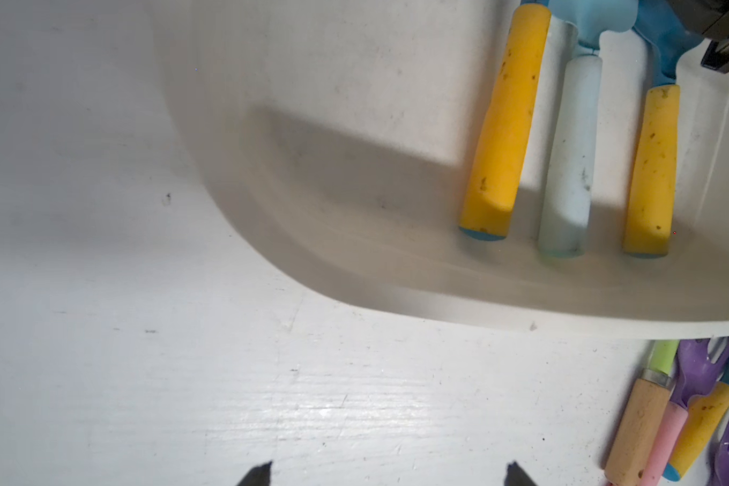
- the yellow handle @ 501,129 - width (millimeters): 23
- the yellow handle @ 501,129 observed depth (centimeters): 17.6
